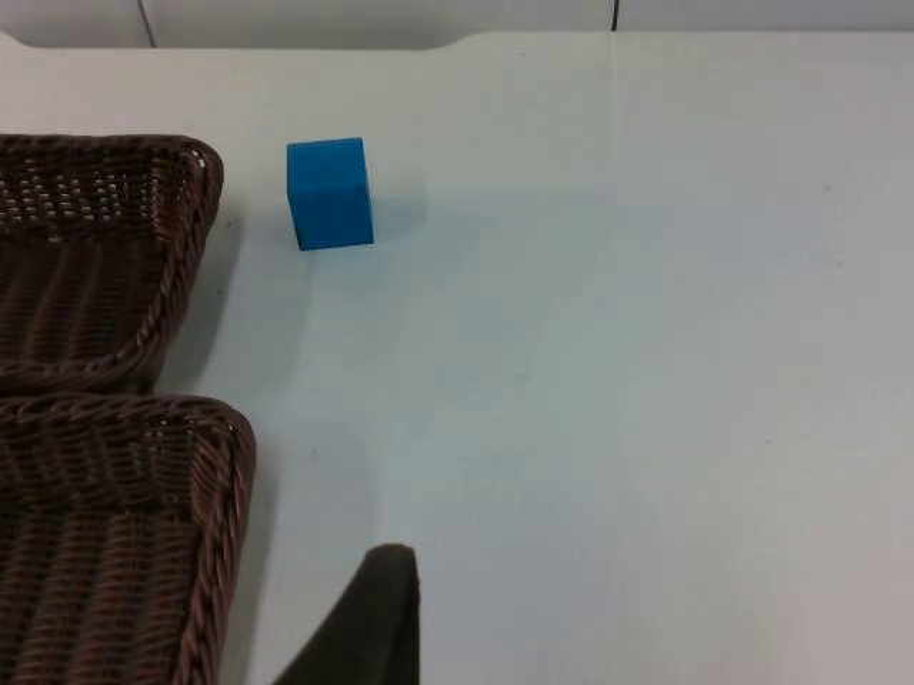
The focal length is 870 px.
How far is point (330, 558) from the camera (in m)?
0.43
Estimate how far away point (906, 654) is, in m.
0.39
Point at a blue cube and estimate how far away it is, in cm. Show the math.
Pixel: (330, 194)
Opposite edges: (322, 141), (334, 247)
Apparent span = √((334 - 322)² + (247 - 141)²) = 107 px
True span ≈ 6.8 cm
Depth = focal length · true span / apparent span = 870 · 6.8 / 107 = 55.3 cm
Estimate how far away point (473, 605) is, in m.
0.41
